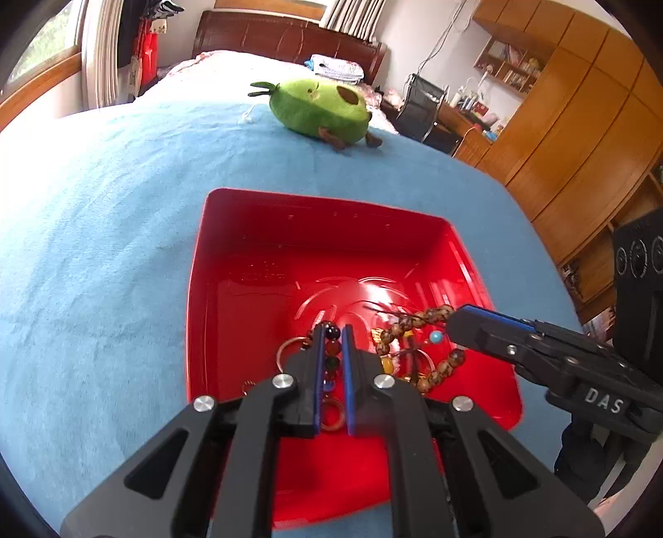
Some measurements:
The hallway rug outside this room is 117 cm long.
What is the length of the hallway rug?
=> 117 cm
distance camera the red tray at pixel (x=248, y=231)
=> 224 mm
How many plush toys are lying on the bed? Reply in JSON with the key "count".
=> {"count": 1}
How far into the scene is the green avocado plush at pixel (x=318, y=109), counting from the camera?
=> 351 mm
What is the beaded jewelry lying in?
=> A red tray
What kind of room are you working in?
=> A bedroom
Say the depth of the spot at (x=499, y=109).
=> 2009 mm
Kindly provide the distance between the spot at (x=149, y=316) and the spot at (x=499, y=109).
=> 3363 mm
